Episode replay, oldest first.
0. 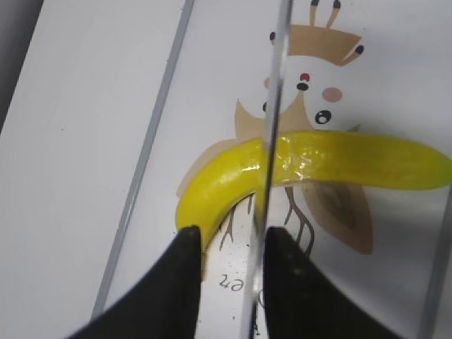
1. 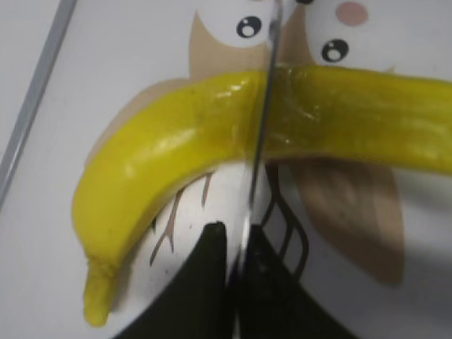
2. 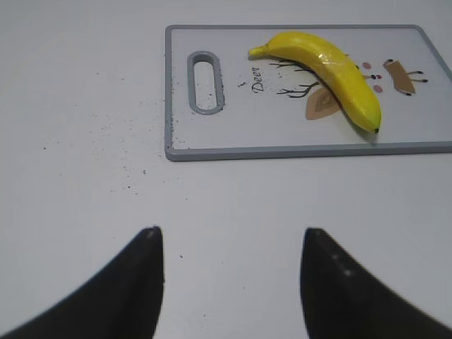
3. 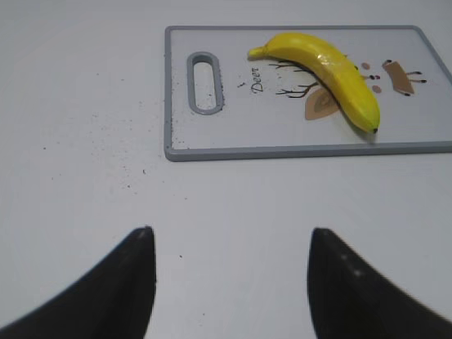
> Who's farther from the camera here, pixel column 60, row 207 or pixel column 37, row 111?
Pixel column 37, row 111 is further away.
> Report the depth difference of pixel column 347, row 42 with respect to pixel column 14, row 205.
Looks like 15.5 cm.
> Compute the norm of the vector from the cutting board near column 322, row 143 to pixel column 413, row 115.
It comes to 11.9 cm.
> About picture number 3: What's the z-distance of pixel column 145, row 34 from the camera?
Looks like 53.5 cm.
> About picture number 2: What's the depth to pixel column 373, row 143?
Around 42.5 cm.
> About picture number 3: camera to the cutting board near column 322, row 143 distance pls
About 42.6 cm.
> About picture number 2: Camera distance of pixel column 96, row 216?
Roughly 37.1 cm.
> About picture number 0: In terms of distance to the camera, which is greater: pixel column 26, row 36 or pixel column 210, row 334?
The more distant is pixel column 26, row 36.
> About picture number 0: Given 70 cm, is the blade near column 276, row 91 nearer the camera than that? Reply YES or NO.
YES
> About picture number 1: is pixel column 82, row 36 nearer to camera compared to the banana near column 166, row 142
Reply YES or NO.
NO
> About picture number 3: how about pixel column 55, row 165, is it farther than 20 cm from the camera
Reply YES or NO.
YES
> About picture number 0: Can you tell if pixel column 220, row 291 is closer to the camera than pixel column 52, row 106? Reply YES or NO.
YES
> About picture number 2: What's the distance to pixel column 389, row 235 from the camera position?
Its depth is about 36.8 cm.
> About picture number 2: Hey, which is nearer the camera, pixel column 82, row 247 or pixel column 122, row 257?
Pixel column 122, row 257, I think.
